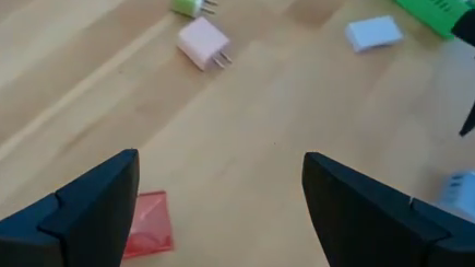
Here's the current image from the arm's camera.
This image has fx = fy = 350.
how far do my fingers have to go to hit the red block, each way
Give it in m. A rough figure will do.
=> Approximately 0.04 m left, 0.13 m down and 0.12 m forward.
